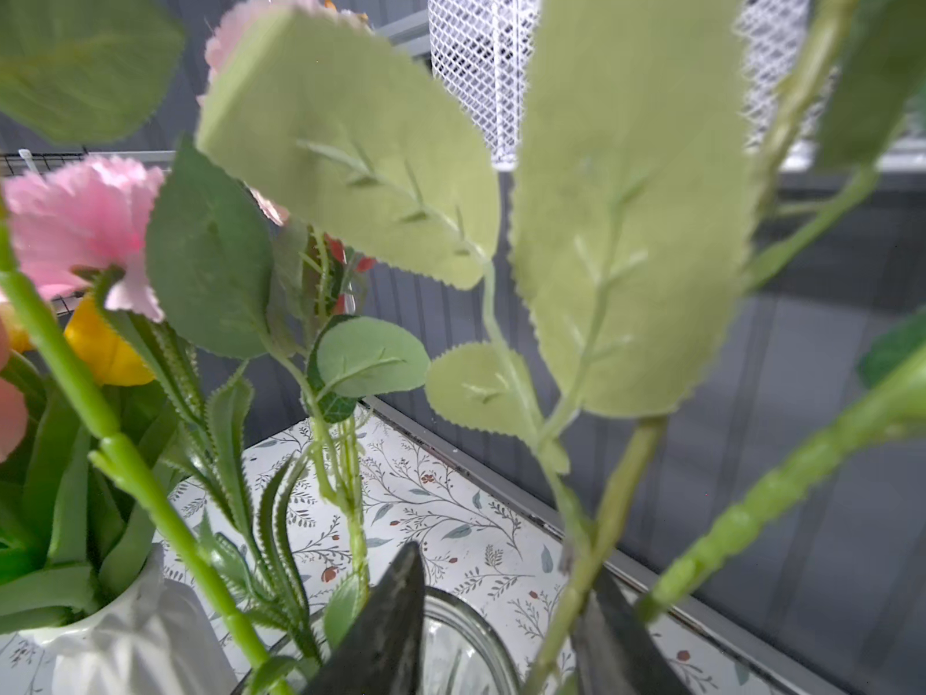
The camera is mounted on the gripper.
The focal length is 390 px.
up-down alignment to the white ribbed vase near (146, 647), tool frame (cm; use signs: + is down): 12.9
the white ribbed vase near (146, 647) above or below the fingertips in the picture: below
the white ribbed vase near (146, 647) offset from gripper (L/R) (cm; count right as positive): -18.0
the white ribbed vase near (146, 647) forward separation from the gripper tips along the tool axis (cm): 4.6
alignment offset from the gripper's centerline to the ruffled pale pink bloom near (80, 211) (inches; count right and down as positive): (-3.9, -2.9)
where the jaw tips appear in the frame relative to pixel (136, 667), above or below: above
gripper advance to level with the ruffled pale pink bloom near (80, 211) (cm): 3.1
